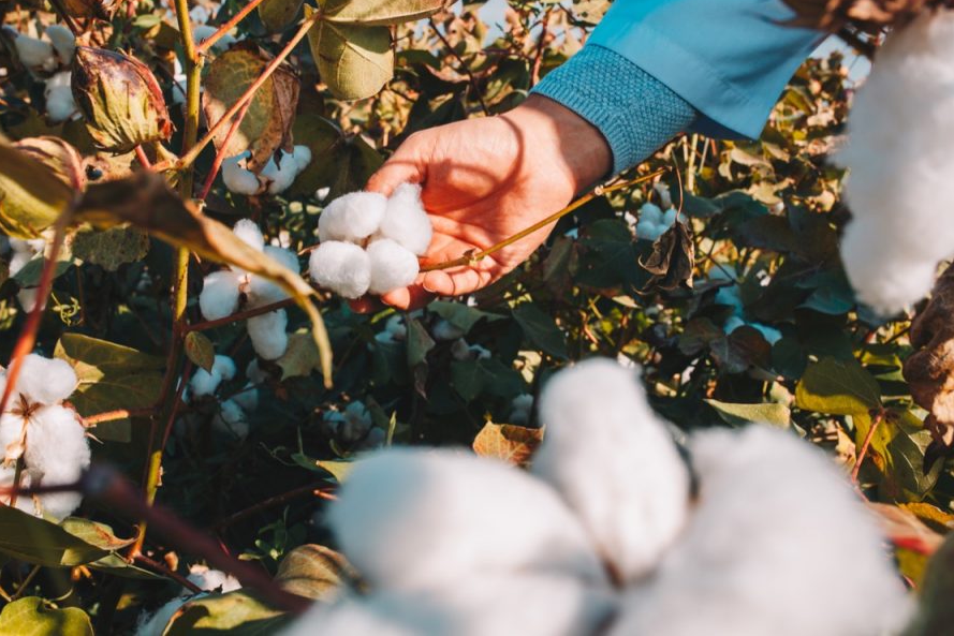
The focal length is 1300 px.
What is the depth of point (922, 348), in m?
0.539
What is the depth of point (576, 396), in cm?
36.5
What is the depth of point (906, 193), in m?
0.393
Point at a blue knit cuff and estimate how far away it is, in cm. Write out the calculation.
Position in the image: (618, 102)
Endpoints: (558, 67), (673, 135)
Span in pixels = √((673 − 558)² + (135 − 67)²) = 134 px
Physical span ≈ 7.9 cm
Distance = focal length × physical span ÷ span in pixels = 1300 × 7.9 ÷ 134 = 76.6 cm
